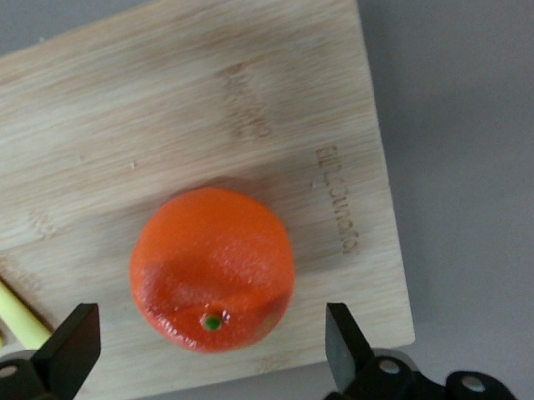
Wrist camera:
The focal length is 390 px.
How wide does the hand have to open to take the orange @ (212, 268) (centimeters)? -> around 7.2 centimeters
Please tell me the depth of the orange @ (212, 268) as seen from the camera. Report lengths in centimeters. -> around 15.2 centimeters
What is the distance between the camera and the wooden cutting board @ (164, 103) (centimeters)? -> around 17.3 centimeters
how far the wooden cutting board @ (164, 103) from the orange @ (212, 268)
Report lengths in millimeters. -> around 76 millimeters
